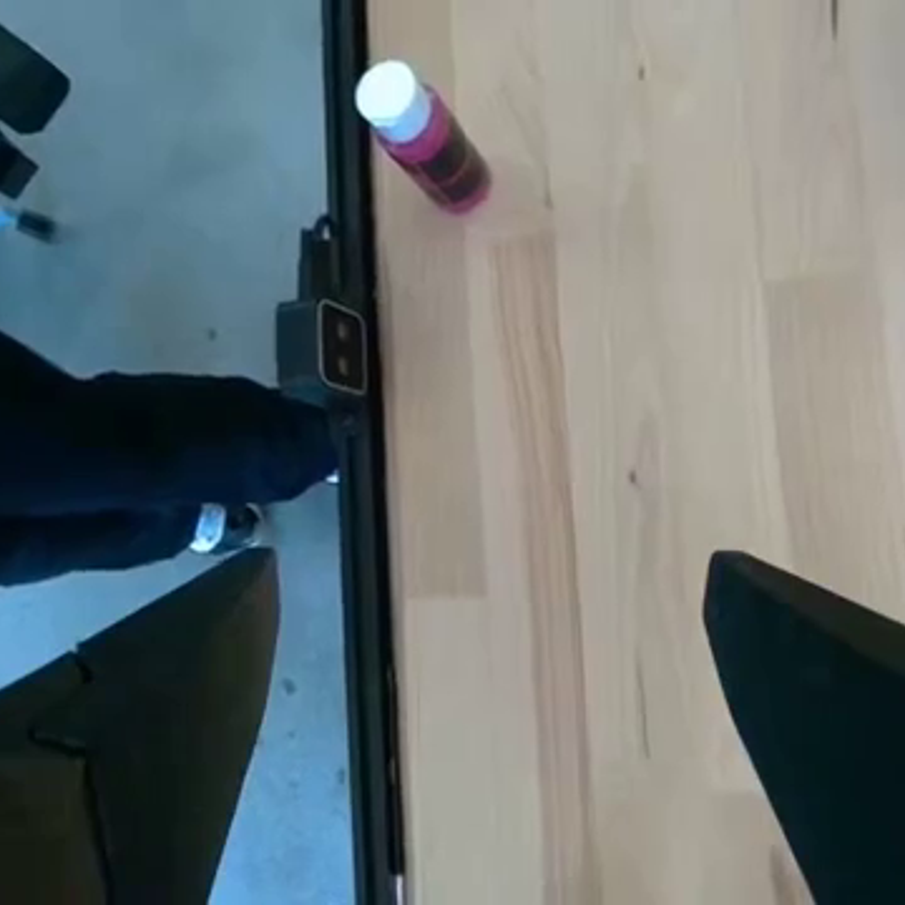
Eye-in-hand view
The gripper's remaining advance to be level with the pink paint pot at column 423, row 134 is 11.2 inches.
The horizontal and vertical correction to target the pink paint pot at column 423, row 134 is 0.4 inches to the left and 2.3 inches up.
